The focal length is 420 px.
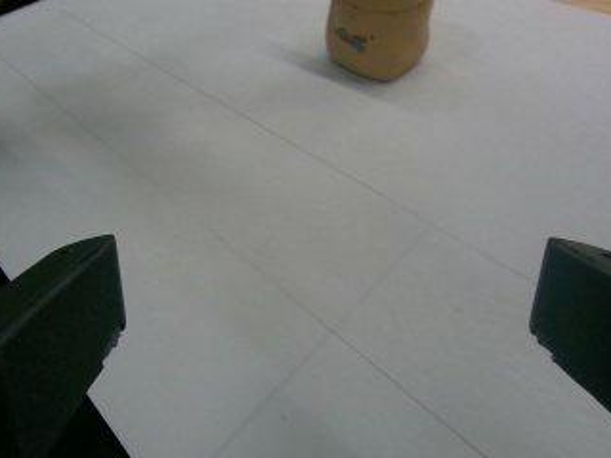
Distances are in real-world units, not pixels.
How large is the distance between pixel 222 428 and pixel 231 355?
0.035 metres

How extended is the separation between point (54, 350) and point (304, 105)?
29.9 centimetres

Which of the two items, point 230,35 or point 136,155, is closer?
point 136,155

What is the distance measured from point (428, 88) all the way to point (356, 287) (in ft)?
0.628

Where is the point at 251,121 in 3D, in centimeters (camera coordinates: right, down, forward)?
(-4.3, -8.6, 32.8)

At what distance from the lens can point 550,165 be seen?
279mm

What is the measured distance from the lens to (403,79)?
347 mm

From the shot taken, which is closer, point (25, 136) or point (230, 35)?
point (25, 136)

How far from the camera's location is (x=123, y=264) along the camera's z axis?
0.830 ft

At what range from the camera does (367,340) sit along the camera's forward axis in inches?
8.43

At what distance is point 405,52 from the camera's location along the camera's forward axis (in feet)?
1.064

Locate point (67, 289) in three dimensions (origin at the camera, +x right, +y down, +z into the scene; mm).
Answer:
(-40, 10, 67)

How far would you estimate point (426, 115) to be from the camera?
0.318m

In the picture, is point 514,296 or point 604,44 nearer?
point 514,296

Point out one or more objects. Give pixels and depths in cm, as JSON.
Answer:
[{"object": "cup", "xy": [379, 37], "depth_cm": 31.2}]

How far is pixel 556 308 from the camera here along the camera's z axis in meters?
0.088

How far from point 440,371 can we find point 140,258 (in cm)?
18.3

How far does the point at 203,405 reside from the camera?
0.199 m
